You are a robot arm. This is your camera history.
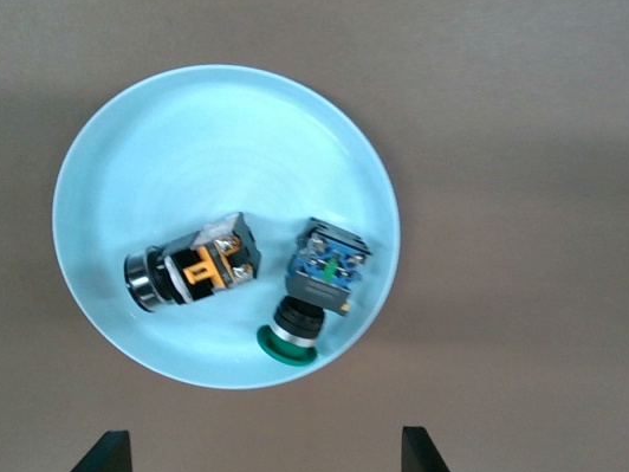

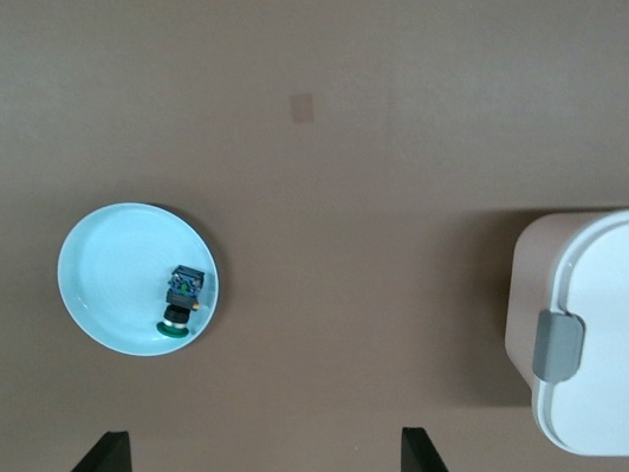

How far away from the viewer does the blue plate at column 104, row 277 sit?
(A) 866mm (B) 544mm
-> (B)
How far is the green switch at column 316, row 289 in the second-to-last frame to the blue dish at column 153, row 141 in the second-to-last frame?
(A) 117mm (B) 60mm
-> (A)
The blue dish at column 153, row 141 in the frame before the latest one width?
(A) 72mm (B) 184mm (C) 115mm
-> (B)
